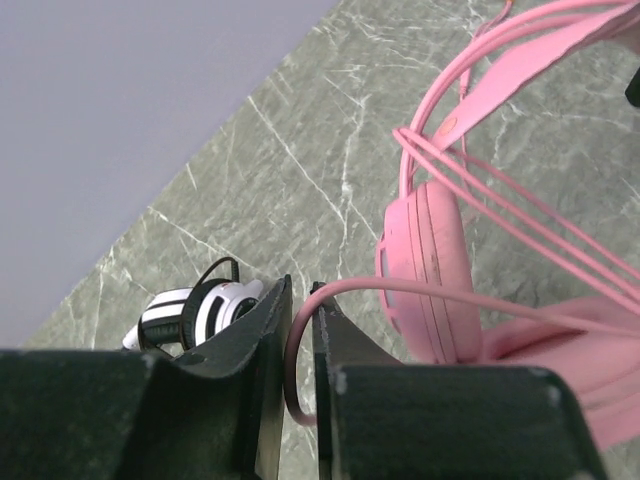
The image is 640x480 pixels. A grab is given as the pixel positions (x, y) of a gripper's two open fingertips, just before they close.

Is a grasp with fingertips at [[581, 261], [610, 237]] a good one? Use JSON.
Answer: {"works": true}

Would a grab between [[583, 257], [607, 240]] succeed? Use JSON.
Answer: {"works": true}

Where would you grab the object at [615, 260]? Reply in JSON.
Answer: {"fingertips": [[582, 260], [610, 239]]}

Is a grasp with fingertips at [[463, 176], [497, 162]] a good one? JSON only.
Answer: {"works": true}

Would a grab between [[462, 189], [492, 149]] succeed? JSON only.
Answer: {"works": true}

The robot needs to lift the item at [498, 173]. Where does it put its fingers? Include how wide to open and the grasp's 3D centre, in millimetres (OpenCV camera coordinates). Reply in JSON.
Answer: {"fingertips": [[468, 192], [493, 148]], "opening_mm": 61, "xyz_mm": [179, -80, 429]}

